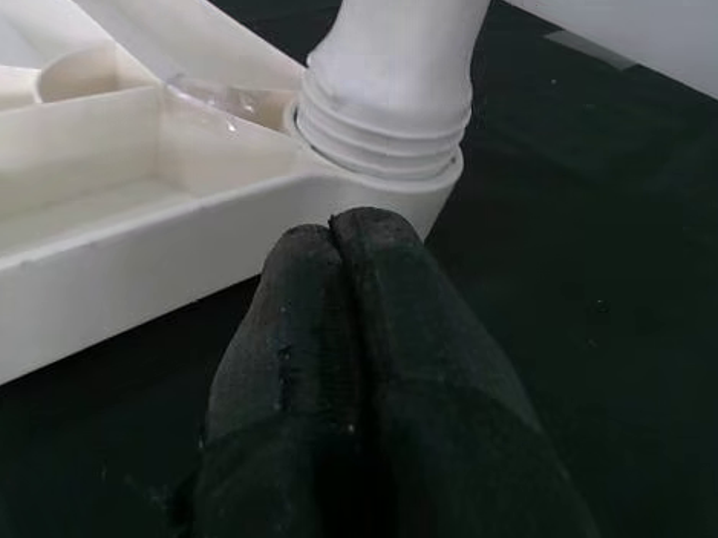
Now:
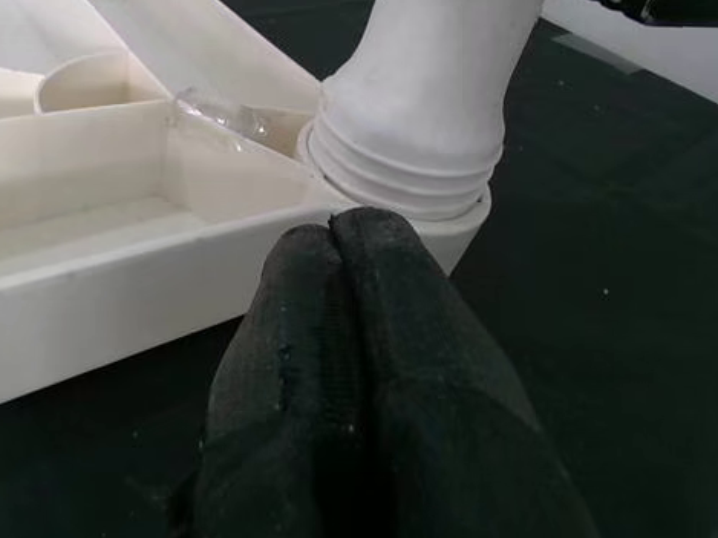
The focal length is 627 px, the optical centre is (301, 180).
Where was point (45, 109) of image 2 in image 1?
[44, 100]
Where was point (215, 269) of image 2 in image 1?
[218, 233]
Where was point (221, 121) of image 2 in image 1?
[211, 103]
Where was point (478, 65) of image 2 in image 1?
[443, 33]
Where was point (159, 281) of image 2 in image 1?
[170, 247]
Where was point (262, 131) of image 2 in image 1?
[250, 109]
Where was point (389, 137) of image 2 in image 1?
[367, 103]
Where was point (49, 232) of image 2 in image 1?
[54, 216]
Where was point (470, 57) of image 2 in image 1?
[436, 26]
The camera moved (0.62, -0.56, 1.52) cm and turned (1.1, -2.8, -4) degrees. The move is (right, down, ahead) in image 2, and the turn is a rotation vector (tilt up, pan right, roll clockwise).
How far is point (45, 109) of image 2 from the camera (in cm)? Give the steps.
In image 1: (44, 100)
Lens distortion: small
Corrected for the turn = (44, 100) rotated by (-1.1, 2.8, 4) degrees = (85, 97)
Disparity in x = 85 - 45 = 40 px
Pixels from centre = 85 - 301 = -216 px
Depth = (focal length * move right - pixels from centre * move ahead) / disparity = (627 * 0.62 - (-216) * 1.52) / 40 = (388.74 - (-328.32)) / 40 = 717.06 / 40 = 17.9 cm
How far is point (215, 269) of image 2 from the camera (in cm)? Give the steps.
In image 1: (218, 233)
Lens distortion: small
Corrected for the turn = (218, 233) rotated by (-1.1, 2.8, 4) degrees = (245, 240)
Disparity in x = 245 - 215 = 30 px
Pixels from centre = 245 - 301 = -56 px
Depth = (focal length * move right - pixels from centre * move ahead) / disparity = (627 * 0.62 - (-56) * 1.52) / 30 = (388.74 - (-85.12)) / 30 = 473.86 / 30 = 15.8 cm
